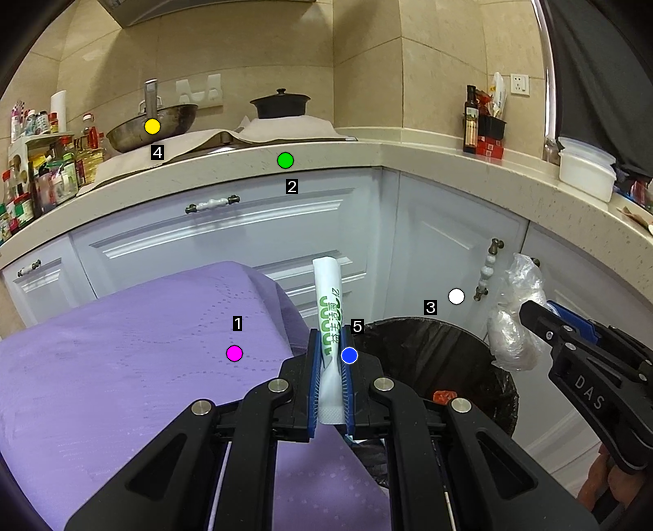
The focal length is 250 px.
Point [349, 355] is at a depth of 9.6 centimetres.
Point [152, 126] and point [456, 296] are 86.3 centimetres apart.
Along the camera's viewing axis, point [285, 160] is 48.3 centimetres out.
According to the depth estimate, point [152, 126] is 45.4 centimetres from the camera.
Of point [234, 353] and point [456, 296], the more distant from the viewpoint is point [456, 296].
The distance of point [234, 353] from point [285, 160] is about 40.4 centimetres.
